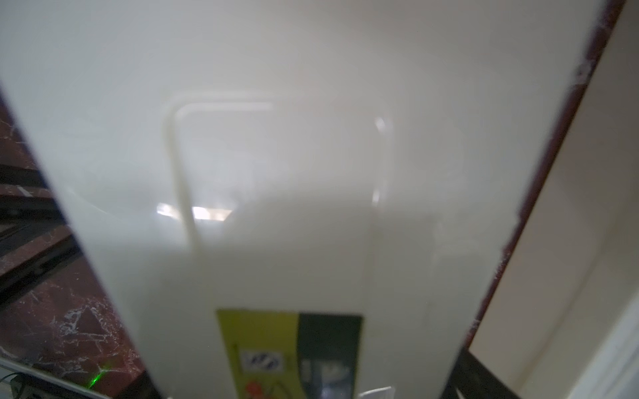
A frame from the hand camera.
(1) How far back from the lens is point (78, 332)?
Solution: 0.288 meters
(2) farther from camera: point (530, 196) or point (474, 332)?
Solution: Point (474, 332)
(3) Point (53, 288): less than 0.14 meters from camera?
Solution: No
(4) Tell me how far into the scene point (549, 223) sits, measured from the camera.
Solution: 0.168 meters
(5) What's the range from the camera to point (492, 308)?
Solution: 0.188 meters
